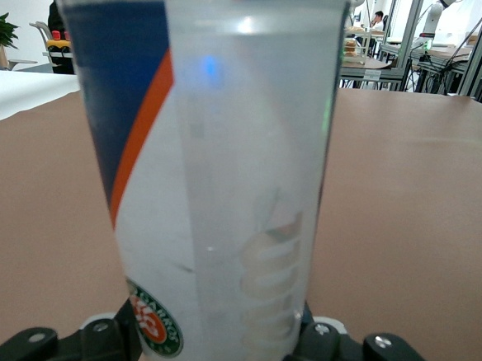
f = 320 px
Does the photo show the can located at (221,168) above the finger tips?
yes

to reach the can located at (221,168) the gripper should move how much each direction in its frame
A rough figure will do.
0in to the right, 3in up, 3in back

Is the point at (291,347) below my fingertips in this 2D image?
yes

